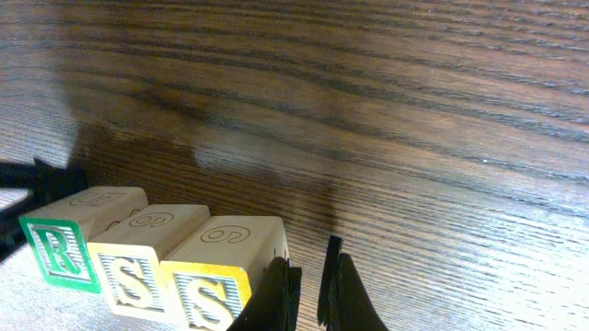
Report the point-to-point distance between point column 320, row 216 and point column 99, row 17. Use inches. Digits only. 4.3
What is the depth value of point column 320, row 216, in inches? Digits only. 4.1
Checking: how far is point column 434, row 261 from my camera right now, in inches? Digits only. 3.8
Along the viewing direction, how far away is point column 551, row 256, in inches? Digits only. 3.4
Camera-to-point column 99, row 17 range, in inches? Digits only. 4.3
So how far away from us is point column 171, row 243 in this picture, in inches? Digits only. 3.8
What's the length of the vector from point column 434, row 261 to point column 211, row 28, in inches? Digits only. 4.2
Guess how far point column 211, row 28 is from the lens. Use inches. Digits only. 3.8
